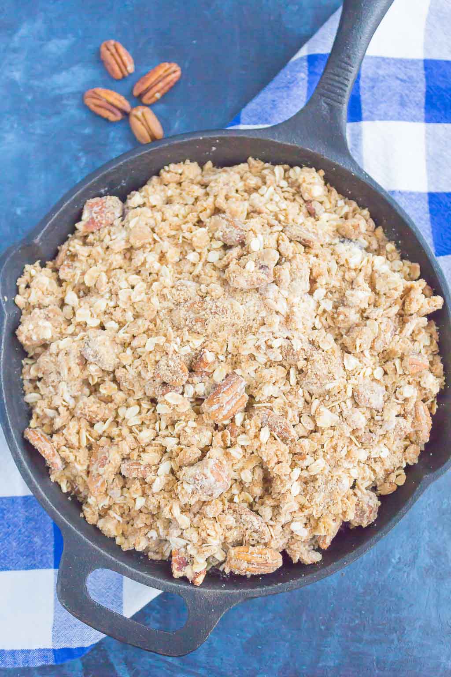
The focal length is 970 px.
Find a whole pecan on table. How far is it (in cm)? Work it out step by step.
Pixel: (157, 82)
Edge pixels: (138, 97), (179, 65)
Size in pixels = sqrt((179 - 138)^2 + (97 - 65)^2) = 52 px
Physical size ≈ 3.4 cm
Depth = focal length * physical size / size in pixels = 970 * 3.4 / 52 = 63.4 cm
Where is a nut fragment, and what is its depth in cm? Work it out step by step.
Pixel: (252, 560)
Edge pixels: (226, 561), (281, 559)
Size in pixels = sqrt((281 - 226)^2 + (561 - 559)^2) = 55 px
Physical size ≈ 3.0 cm
Depth = focal length * physical size / size in pixels = 970 * 3.0 / 55 = 52.9 cm
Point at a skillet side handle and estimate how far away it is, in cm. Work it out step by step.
Pixel: (126, 626)
Edge pixels: (57, 580), (208, 634)
Size in pixels = sqrt((208 - 57)^2 + (634 - 580)^2) = 160 px
Physical size ≈ 8.6 cm
Depth = focal length * physical size / size in pixels = 970 * 8.6 / 160 = 52.1 cm
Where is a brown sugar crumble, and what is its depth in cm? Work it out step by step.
Pixel: (228, 365)
Edge pixels: (26, 365), (441, 368)
Size in pixels = sqrt((441 - 26)^2 + (368 - 365)^2) = 415 px
Physical size ≈ 22.8 cm
Depth = focal length * physical size / size in pixels = 970 * 22.8 / 415 = 53.3 cm
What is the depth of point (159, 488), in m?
0.519
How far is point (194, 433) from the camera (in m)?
0.521
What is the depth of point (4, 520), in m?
0.623
